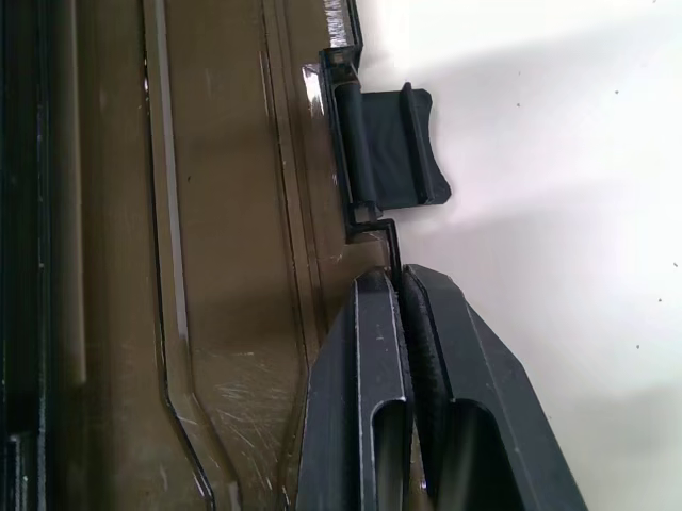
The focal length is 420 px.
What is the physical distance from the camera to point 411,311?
0.080 meters

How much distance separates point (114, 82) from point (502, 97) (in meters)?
0.110

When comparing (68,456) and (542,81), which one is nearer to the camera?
(68,456)

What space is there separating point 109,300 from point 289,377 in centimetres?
4.6

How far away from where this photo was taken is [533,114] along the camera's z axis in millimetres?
125

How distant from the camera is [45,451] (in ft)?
0.294

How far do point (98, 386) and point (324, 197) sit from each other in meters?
0.068

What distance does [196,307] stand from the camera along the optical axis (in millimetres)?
101

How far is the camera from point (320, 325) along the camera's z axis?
3.90 inches

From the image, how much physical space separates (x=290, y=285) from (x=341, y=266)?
0.013 meters

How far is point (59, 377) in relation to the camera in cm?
9.4

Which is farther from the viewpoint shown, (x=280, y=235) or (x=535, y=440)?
(x=280, y=235)

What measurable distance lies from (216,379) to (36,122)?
78 millimetres

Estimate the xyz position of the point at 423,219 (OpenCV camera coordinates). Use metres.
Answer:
(0.024, -0.010, 0.118)

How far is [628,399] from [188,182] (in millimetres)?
125

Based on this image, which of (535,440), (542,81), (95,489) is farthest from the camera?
(542,81)

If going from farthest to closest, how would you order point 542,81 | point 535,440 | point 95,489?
point 542,81
point 95,489
point 535,440

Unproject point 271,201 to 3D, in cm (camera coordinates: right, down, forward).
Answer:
(-1.6, -1.3, 10.6)

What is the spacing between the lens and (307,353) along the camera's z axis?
99 mm

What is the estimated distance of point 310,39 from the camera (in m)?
0.113

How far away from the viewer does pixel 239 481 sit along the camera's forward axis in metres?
0.092

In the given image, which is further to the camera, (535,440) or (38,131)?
(38,131)

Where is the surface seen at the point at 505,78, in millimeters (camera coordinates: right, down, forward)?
(51, -54, 128)
